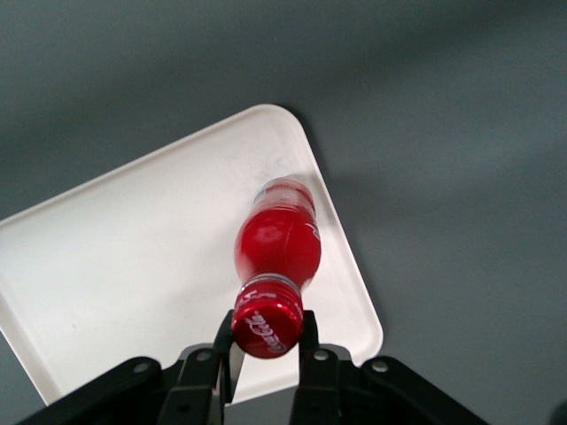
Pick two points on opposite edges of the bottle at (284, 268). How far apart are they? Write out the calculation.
True span ≈ 4.5 cm
Endpoints: (236, 267), (316, 270)
Span in the image = sqrt((316 - 236)^2 + (270 - 267)^2) = 80 px
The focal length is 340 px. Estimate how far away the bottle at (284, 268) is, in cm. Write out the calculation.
Distance from the camera = focal length * true span / span in the image = 340 * 4.5 / 80 = 19.1 cm
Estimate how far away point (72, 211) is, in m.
0.33
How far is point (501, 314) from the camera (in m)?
0.32
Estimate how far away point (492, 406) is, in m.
0.34
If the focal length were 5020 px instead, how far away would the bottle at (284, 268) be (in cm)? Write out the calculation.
Distance from the camera = focal length * true span / span in the image = 5020 * 4.5 / 80 = 282.4 cm
